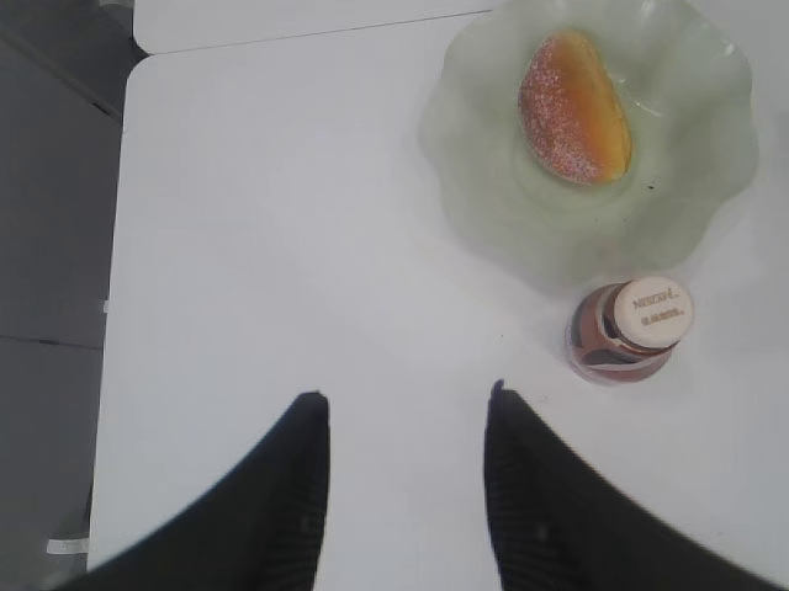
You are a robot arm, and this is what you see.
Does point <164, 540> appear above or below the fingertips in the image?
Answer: Below.
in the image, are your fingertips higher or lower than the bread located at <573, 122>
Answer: Lower.
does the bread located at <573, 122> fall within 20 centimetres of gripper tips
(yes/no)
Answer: No.
